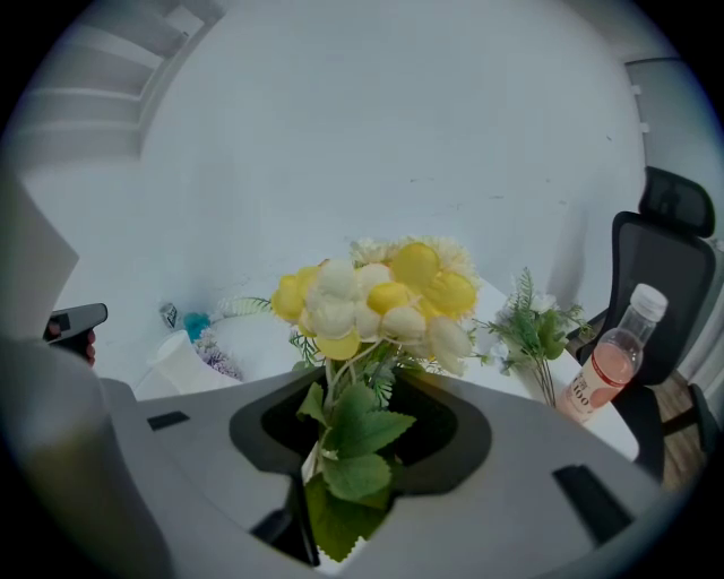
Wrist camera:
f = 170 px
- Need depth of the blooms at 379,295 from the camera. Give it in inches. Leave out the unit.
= 3.7
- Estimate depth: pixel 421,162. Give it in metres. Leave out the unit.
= 0.383
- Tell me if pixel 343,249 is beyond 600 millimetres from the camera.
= nope
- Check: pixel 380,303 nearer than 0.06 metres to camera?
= nope
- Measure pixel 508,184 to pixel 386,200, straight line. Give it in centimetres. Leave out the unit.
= 40.6
